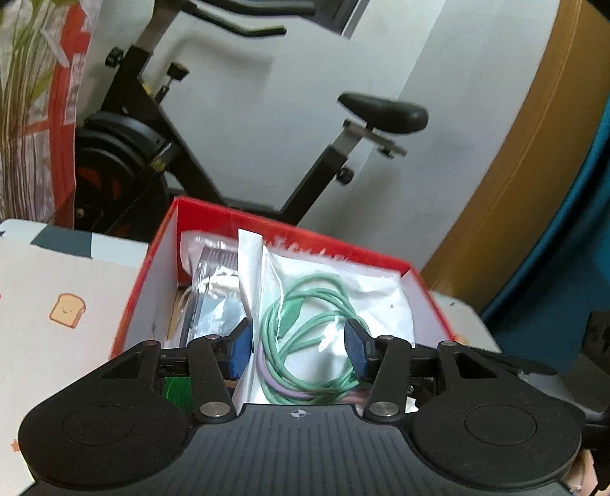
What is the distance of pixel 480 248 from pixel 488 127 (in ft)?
0.99

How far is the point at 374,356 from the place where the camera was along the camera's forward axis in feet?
0.32

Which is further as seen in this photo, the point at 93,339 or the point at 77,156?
the point at 77,156

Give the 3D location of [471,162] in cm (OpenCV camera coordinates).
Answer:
(41.1, -21.3, 60.0)

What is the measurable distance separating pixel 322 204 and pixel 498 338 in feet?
2.68

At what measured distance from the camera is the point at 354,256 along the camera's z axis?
13.15 inches

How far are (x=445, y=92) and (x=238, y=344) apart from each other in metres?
0.91

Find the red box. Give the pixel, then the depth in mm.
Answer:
(144, 290), 174 mm

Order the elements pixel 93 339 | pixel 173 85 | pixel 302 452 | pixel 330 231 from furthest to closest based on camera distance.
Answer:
pixel 330 231, pixel 173 85, pixel 93 339, pixel 302 452

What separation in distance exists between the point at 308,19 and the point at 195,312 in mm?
975

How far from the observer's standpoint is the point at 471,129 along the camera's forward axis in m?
0.61

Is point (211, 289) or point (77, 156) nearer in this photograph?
point (211, 289)

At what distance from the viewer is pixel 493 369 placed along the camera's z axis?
6.7cm

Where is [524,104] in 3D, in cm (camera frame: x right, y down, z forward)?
(49.7, -32.9, 44.5)

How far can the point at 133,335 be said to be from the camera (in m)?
0.15

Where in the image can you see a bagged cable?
[305,324]

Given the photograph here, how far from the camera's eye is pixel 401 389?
0.07m

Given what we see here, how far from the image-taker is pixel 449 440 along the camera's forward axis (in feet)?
0.14

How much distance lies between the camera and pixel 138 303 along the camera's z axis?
162 millimetres
